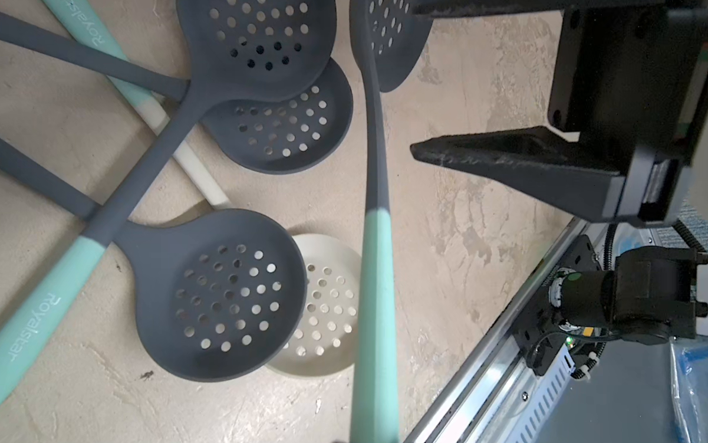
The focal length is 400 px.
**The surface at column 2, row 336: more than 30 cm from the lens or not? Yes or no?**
no

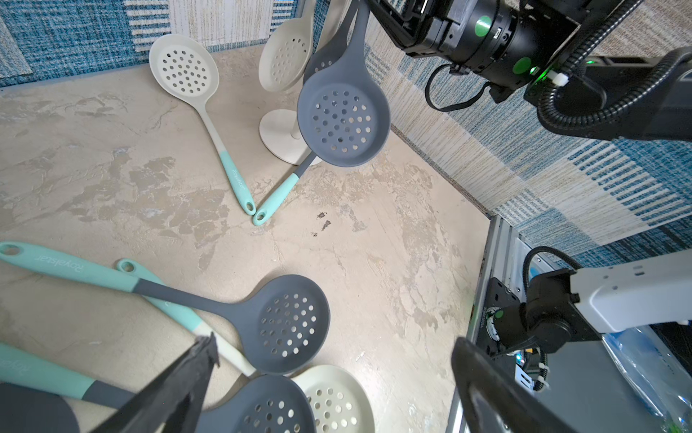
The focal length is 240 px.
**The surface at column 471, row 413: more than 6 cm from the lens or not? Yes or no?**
yes

